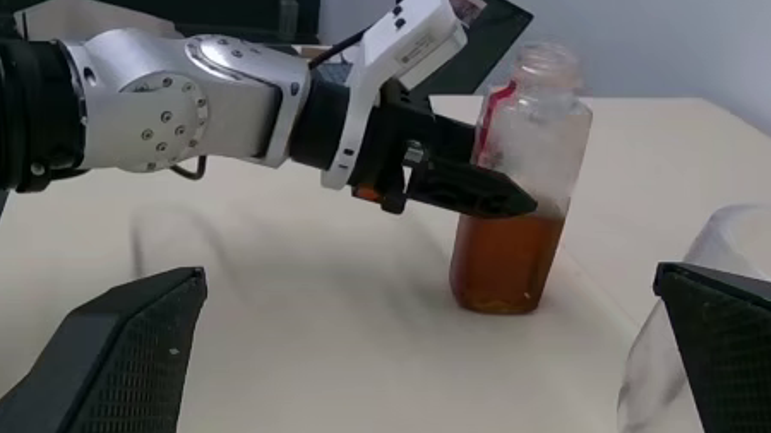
(1) Measure the width of the drink at (504, 257) from the image. Roughly is fine.
Solution: Approx. 59 mm.
(2) what depth is the drink at (504, 257) at
Roughly is fine.
Solution: Approx. 401 mm.
